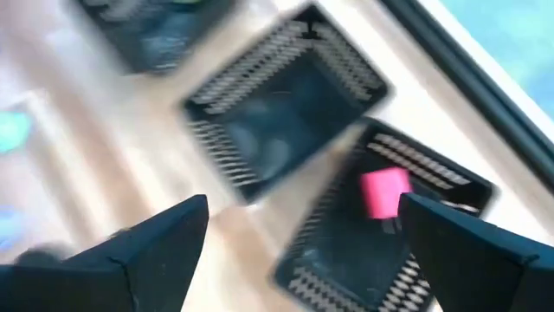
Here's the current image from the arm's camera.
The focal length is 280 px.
<question>In order to align with the pink charger block, should the arm translate left or right?</question>
<answer>Right</answer>
<question>After going 5 centimetres forward, am I still short of the pink charger block?</question>
<answer>Yep</answer>
